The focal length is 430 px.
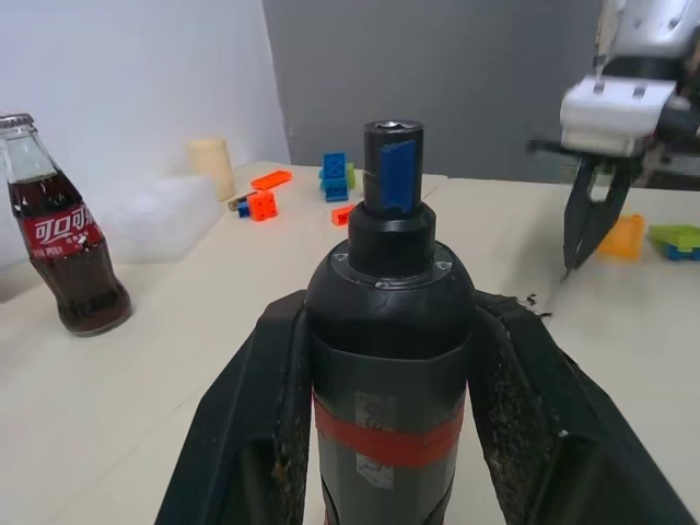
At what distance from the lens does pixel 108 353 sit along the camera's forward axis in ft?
1.168

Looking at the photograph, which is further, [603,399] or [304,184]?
[304,184]

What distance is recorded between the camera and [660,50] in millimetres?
241

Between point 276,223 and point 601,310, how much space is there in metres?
0.379

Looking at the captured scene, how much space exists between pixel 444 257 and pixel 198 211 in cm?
51.2

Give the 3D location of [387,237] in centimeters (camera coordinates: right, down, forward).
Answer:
(0.7, -0.5, 7.5)

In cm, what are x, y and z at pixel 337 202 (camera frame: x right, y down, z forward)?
(-1.6, -8.4, 59.6)

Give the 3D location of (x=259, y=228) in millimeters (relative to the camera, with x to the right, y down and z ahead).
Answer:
(-114, -46, 552)

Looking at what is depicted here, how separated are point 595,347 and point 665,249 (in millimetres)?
162

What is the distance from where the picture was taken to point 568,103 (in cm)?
22.2

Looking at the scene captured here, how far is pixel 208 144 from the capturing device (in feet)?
2.089

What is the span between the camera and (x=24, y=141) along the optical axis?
0.331 meters

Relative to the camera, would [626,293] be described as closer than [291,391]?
No

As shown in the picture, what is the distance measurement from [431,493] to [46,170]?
38.1 cm

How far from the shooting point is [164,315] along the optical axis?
399 millimetres

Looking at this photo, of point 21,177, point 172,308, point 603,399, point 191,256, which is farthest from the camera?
point 191,256

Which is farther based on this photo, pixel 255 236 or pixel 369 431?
pixel 255 236

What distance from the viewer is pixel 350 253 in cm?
8.2

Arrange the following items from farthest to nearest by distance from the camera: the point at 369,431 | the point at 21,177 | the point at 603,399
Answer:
the point at 21,177 → the point at 369,431 → the point at 603,399

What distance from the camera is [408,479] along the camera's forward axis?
8.7 cm

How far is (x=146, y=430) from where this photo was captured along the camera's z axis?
0.888 feet

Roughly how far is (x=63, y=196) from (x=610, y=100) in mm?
388

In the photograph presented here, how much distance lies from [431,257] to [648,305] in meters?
0.315
